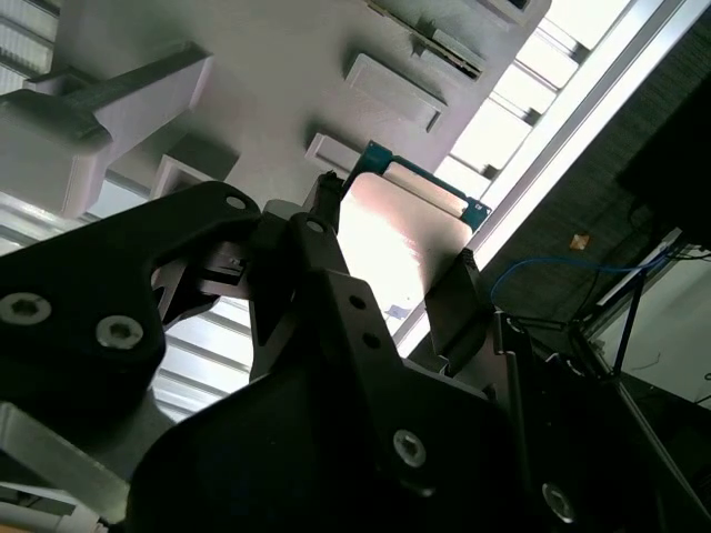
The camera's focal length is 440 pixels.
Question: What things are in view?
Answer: A black gripper, a shiny metal plate with a green edge, a grey panel with raised shapes, a blue cable and a dark floor are in view.

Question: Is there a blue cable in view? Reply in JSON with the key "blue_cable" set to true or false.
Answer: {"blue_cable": true}

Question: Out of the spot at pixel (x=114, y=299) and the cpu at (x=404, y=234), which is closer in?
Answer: the spot at pixel (x=114, y=299)

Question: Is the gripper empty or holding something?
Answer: The gripper is holding a shiny, flat piece with a green edge.

